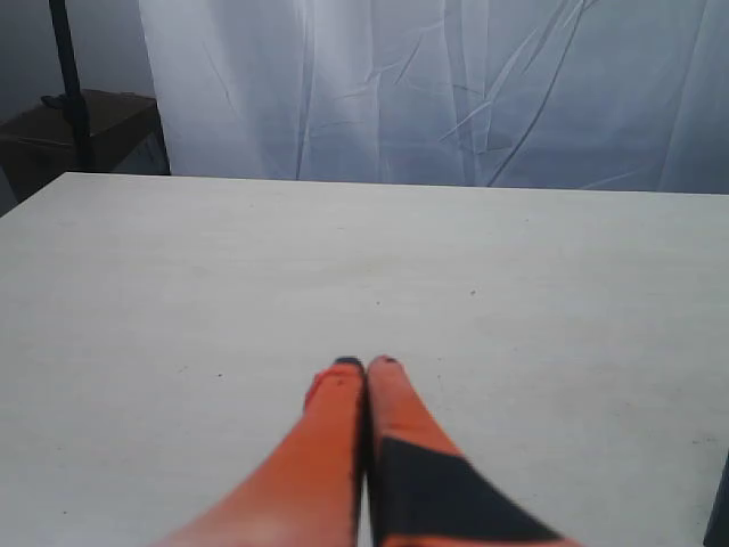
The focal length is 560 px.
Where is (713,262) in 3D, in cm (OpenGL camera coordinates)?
(33.2, -1.4, -53.5)

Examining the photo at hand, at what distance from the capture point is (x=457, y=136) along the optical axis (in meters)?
0.803

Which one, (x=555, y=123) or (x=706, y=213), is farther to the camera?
(x=555, y=123)

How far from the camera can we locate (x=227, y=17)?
2.413 ft

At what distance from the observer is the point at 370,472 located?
0.101 m

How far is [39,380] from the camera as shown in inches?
15.59

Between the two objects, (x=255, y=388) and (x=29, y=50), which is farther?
(x=29, y=50)

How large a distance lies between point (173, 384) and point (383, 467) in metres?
0.343

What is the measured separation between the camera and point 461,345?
428 mm

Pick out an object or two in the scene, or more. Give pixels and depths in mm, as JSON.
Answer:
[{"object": "brown box", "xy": [64, 128], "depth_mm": 850}]

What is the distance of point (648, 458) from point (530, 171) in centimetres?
53.7

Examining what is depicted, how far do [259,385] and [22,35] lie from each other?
79.9 centimetres

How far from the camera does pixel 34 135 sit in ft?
2.712

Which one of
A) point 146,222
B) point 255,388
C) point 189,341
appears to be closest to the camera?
point 255,388

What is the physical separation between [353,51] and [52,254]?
0.446 metres

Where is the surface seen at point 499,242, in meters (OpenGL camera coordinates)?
(0.139, 0.006, -0.569)

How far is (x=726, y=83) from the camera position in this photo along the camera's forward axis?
73.4 cm

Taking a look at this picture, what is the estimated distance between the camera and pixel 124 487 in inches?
12.63
